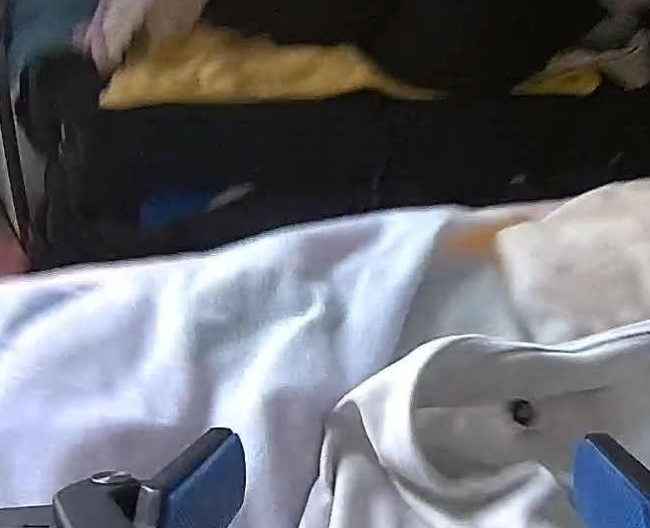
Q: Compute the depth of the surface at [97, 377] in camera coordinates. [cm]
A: About 23.7 centimetres from the camera.
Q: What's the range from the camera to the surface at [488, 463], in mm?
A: About 226 millimetres.
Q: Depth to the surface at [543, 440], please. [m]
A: Looks like 0.240 metres.
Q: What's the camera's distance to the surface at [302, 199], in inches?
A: 34.1 inches from the camera.
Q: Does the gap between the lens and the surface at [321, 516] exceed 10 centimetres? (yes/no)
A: Yes
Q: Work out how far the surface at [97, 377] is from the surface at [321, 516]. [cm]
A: About 8.7 centimetres.
